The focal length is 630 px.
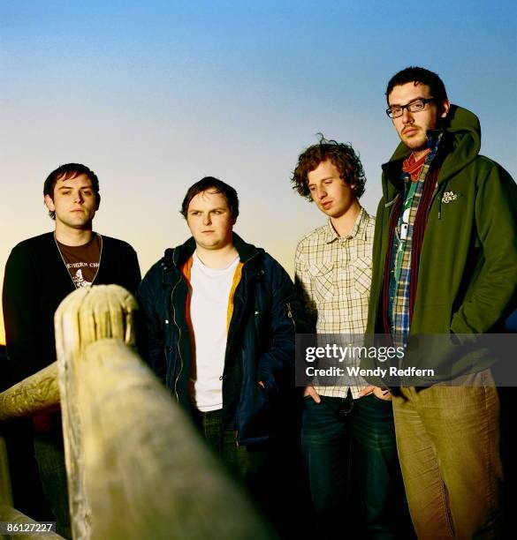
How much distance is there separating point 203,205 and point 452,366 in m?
1.28

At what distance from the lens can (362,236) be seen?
3.04m

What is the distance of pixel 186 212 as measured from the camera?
2.95 metres

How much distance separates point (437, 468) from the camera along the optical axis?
2518 millimetres

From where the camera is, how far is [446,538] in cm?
250

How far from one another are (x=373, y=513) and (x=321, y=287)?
106 centimetres

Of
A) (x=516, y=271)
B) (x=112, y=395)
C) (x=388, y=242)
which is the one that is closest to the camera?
(x=112, y=395)

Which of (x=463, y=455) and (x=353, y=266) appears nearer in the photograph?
(x=463, y=455)

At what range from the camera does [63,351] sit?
99cm

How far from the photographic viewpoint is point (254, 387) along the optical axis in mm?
2648

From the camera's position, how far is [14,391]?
1745 mm

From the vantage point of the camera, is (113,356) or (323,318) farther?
(323,318)

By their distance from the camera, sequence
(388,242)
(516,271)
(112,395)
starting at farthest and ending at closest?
(388,242)
(516,271)
(112,395)

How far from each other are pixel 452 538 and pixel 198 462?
2228 millimetres

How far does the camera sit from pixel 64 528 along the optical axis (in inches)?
88.3

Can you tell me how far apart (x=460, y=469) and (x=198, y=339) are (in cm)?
118

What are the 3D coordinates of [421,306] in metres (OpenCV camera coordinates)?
(0.63, 0.14, 2.43)

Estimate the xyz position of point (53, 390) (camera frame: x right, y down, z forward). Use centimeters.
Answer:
(-48, 29, 148)

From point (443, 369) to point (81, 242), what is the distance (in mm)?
1863

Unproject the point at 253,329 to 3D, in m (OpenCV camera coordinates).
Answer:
(-0.02, 0.26, 2.73)

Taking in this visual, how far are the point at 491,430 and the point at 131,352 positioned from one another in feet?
6.17

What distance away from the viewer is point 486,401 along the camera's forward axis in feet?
7.74

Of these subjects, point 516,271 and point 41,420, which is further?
point 41,420
